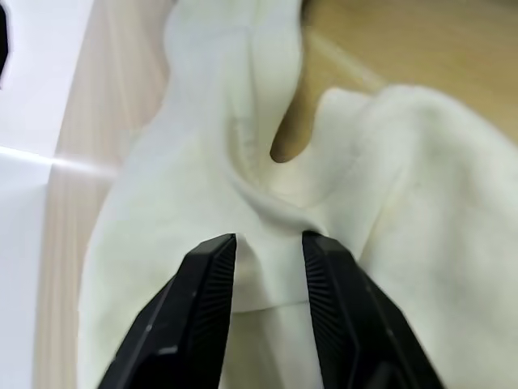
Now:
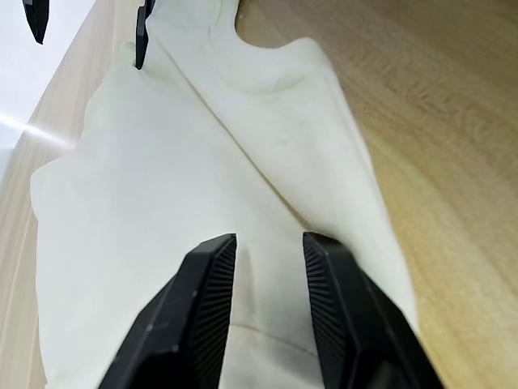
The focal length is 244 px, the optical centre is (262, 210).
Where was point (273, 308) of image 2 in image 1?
hidden
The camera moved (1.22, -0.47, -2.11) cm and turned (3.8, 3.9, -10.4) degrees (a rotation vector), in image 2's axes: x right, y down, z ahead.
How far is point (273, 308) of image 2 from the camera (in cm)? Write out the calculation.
In image 1: hidden, so can't triangulate
Depth by eye ≈ 9.9 cm
